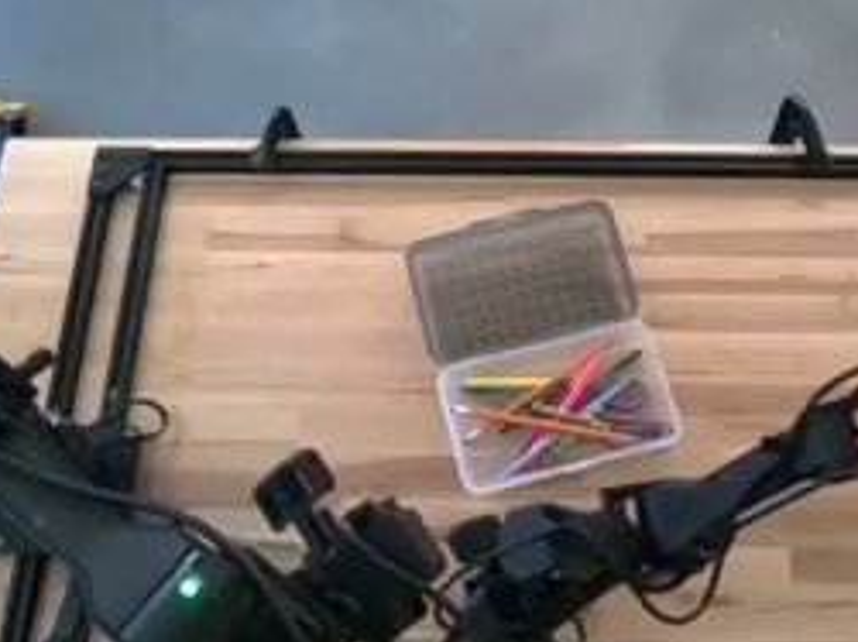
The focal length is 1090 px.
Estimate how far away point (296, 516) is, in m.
0.678
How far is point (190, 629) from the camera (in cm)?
51.5
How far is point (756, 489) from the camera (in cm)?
79.3
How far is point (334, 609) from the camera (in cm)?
62.8
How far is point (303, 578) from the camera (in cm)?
62.4
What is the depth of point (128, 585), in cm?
53.0
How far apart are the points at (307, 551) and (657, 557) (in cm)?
30.2
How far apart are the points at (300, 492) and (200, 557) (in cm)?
14.6
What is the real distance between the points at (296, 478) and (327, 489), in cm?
2.0
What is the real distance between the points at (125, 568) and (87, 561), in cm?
2.4
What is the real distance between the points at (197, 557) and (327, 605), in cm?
11.6
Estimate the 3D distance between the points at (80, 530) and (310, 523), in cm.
15.9
